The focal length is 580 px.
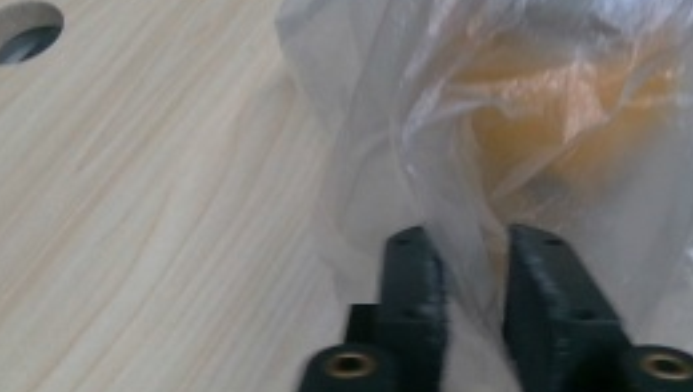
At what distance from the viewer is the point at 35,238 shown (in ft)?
0.909

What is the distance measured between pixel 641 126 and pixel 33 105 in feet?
0.997

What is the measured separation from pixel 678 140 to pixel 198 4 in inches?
11.66

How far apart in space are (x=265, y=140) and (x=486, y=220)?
195 mm

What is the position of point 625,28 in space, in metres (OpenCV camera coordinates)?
(0.057, -0.035, 0.115)

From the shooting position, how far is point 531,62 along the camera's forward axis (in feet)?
0.376

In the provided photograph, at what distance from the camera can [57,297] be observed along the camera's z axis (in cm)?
26.0

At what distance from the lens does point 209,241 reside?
0.868ft

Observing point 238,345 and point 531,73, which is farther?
point 238,345

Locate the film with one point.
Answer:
(563, 105)

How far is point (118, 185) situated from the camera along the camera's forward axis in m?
0.287

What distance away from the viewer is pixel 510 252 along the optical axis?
0.104m

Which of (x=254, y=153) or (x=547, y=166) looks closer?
(x=547, y=166)

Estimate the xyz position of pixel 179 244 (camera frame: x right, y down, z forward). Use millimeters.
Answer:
(-72, 22, 266)

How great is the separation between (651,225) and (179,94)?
9.93 inches

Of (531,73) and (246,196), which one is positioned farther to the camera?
(246,196)

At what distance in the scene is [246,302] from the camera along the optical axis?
0.246 meters

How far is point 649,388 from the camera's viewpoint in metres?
0.060
